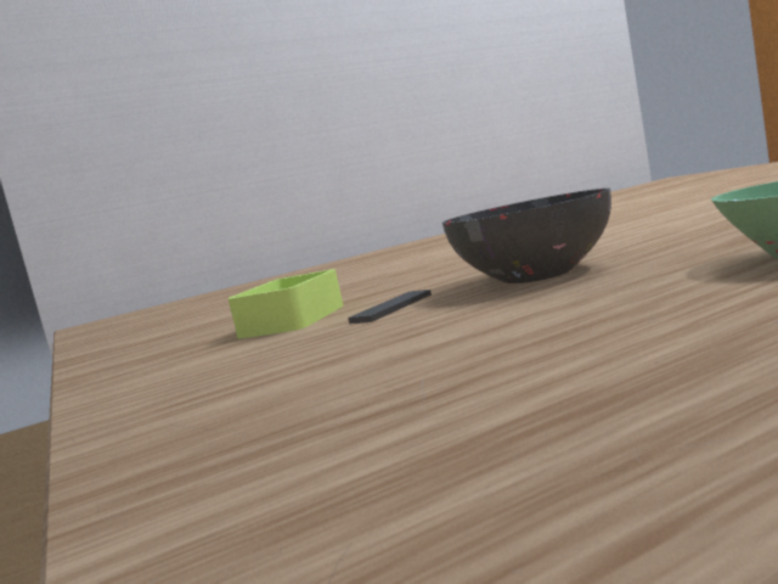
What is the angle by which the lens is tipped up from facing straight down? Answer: approx. 82 deg
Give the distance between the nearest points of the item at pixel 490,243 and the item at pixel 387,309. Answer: approx. 3.0 cm
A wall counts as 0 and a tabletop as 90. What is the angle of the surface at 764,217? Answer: approx. 33 deg
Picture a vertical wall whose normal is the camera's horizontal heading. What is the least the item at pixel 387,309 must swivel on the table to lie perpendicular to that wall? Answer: approx. 37 deg
